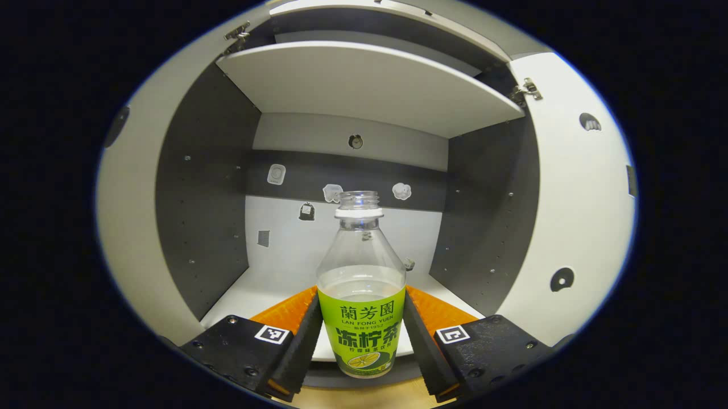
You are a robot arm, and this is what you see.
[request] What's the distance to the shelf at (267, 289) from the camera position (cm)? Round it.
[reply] 30 centimeters
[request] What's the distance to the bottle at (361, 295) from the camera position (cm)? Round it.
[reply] 10 centimeters
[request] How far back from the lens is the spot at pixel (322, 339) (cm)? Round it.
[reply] 19 centimeters
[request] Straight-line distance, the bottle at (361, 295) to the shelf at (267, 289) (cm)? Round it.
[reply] 31 centimeters
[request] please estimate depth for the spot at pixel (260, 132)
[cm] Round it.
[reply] 33 centimeters
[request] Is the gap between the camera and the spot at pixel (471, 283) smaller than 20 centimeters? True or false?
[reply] False
